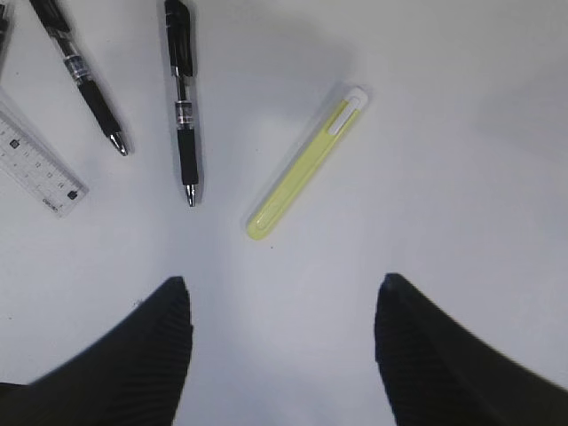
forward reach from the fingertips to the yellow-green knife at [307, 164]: 0.186 m.
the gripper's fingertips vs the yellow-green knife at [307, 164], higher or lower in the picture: Lower.
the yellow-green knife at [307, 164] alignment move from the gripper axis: 0.021 m to the right / 0.033 m down.
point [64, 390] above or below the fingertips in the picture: Below.
